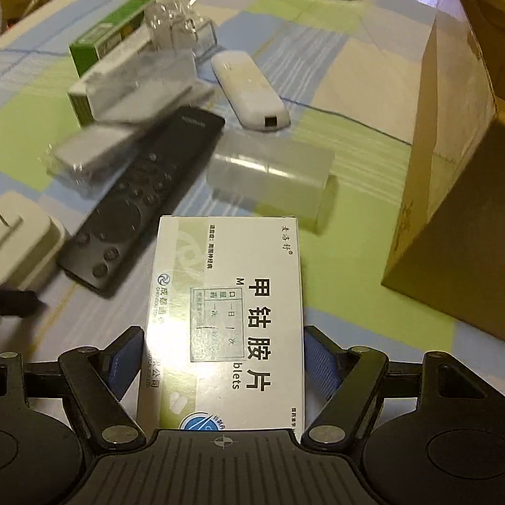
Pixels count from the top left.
Checking the frosted plastic case at column 270, row 179 against the table at column 341, row 77, the one with less depth is the frosted plastic case.
The length of the frosted plastic case at column 270, row 179 is about 72 mm.
Ranking the white medicine box at column 229, row 312 and the black remote at column 143, row 200 by depth, the farther comes out as the black remote.
The depth of the white oblong gadget at column 249, row 89 is 268 mm.
